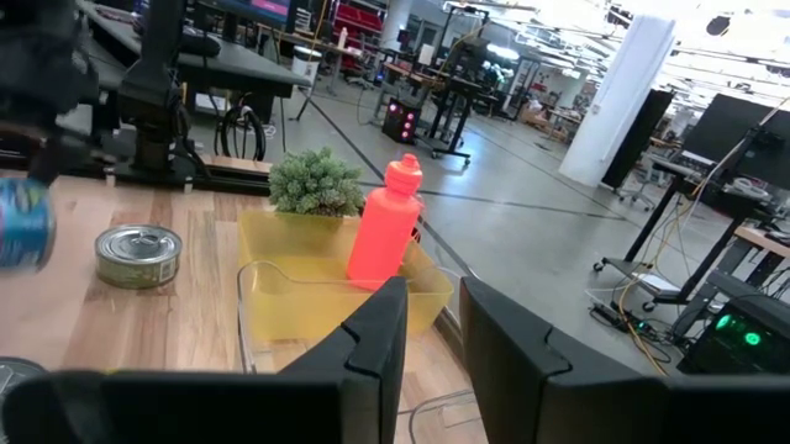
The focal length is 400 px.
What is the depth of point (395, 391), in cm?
8.1
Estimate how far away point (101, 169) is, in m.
0.62
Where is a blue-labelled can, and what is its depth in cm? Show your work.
Pixel: (26, 205)
Endpoints: (27, 179), (27, 268)
Apparent span = 268 − 179 = 89 px
True span ≈ 7.1 cm
Depth = focal length × true span / apparent span = 400 × 7.1 / 89 = 31.9 cm
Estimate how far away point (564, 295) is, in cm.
278.9
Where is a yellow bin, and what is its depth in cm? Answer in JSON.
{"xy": [300, 296], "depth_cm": 41.8}
